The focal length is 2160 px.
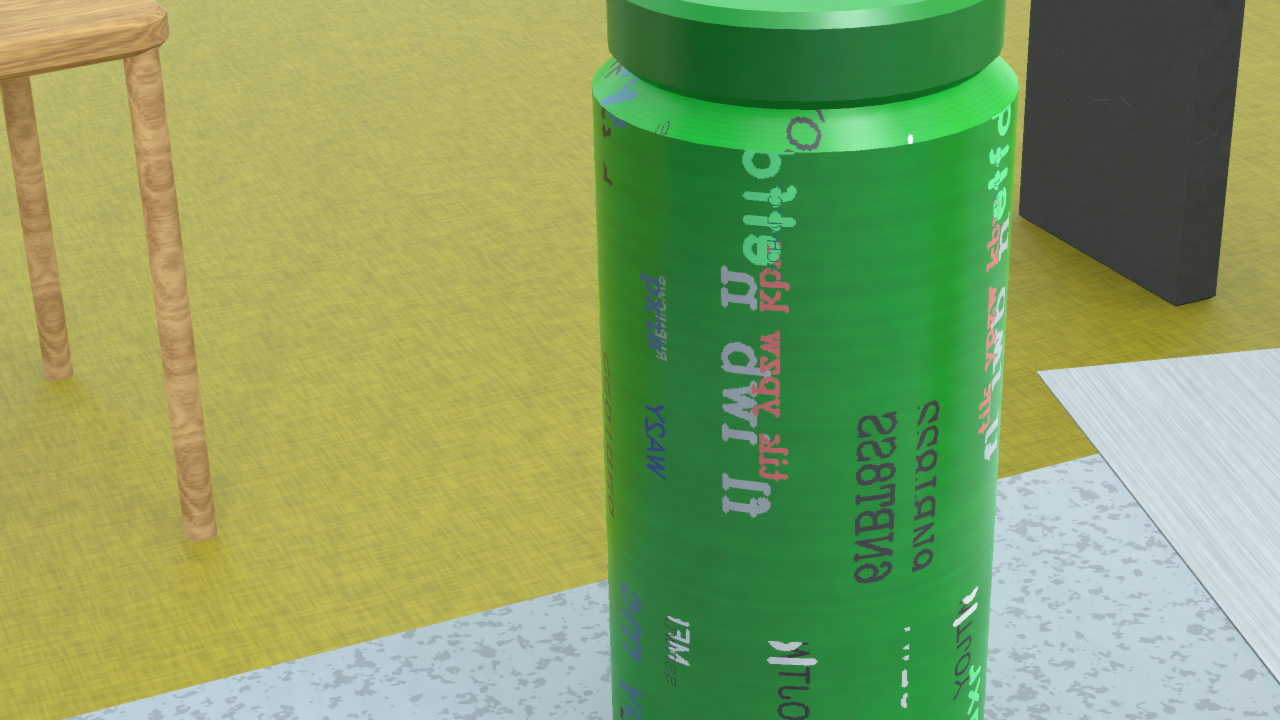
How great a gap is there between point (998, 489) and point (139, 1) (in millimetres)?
1318

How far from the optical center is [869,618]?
357mm

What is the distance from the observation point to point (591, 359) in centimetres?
215.4

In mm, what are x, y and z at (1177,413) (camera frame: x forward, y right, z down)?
(525, 130, 13)

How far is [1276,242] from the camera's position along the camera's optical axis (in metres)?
2.387

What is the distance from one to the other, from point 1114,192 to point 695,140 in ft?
6.662

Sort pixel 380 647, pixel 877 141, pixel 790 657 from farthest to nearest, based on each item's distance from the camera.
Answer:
pixel 380 647, pixel 790 657, pixel 877 141

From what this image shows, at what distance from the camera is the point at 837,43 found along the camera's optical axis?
316mm

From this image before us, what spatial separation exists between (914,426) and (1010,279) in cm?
200.0

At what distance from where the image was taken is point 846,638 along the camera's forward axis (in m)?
0.358

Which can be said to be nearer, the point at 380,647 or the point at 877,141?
the point at 877,141

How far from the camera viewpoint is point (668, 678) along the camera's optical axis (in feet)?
1.220

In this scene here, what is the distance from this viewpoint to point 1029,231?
2.432 meters

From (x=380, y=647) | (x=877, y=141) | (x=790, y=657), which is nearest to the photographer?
(x=877, y=141)

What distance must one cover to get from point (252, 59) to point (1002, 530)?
2.717m

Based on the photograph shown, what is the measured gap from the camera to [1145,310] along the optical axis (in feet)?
7.320

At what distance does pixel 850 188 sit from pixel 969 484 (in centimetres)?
6.3

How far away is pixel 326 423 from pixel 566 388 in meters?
0.233

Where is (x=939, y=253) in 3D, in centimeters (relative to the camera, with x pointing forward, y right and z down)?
(33.4, 4.6, -1.6)

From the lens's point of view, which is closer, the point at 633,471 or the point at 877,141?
the point at 877,141

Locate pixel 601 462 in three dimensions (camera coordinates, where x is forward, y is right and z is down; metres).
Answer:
(1.957, -0.035, 0.093)

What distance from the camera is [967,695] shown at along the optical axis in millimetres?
380
